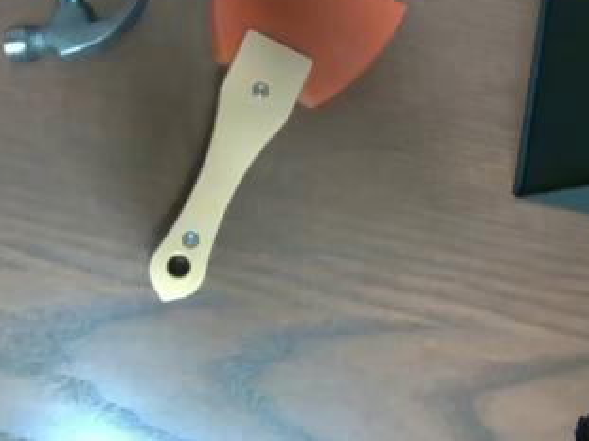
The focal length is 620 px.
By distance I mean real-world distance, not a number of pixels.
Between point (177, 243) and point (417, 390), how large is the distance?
0.448ft

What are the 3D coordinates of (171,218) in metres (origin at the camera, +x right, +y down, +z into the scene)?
(-0.057, -0.001, 0.285)

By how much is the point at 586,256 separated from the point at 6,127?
0.957 ft

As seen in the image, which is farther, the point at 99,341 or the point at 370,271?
the point at 370,271

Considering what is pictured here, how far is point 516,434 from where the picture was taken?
0.308 meters

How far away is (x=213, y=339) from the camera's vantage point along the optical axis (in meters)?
0.285

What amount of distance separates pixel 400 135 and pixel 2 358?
21.3cm

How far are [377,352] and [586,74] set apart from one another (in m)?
0.158

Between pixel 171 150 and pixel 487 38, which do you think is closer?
pixel 171 150

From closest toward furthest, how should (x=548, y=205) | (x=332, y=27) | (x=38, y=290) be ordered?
1. (x=38, y=290)
2. (x=332, y=27)
3. (x=548, y=205)

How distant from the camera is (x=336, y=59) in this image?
296mm

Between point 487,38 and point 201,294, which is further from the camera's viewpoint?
point 487,38

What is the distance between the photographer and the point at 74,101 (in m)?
0.281

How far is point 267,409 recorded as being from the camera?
0.287m

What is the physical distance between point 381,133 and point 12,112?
0.572 feet

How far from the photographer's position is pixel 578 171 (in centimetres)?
26.6

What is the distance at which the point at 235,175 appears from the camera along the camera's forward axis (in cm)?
27.8

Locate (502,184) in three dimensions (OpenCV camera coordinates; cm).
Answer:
(10.6, -1.8, 31.6)

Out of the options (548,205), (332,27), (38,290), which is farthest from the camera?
(548,205)

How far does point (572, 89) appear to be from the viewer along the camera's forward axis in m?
0.285

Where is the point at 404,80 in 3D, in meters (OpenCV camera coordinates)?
(0.055, -0.070, 0.311)

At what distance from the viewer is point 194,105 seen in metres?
0.291

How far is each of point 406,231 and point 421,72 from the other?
81 mm
